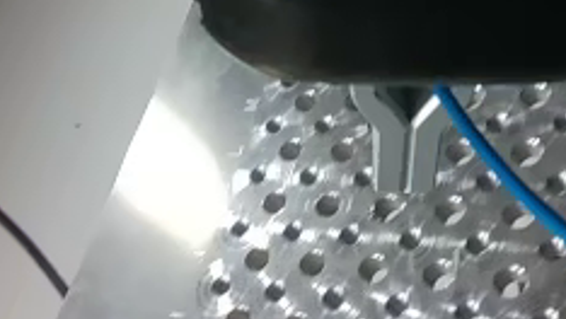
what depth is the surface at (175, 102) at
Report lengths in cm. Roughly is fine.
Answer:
Close to 29 centimetres.
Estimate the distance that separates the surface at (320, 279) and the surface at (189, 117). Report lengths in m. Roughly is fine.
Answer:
They're about 0.09 metres apart.
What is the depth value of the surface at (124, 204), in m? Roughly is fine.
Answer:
Approximately 0.27 metres.
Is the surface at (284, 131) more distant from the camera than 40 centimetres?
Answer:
nope
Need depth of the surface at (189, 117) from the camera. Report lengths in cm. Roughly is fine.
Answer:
Estimated at 28 centimetres.
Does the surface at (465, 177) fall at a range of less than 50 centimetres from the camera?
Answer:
yep
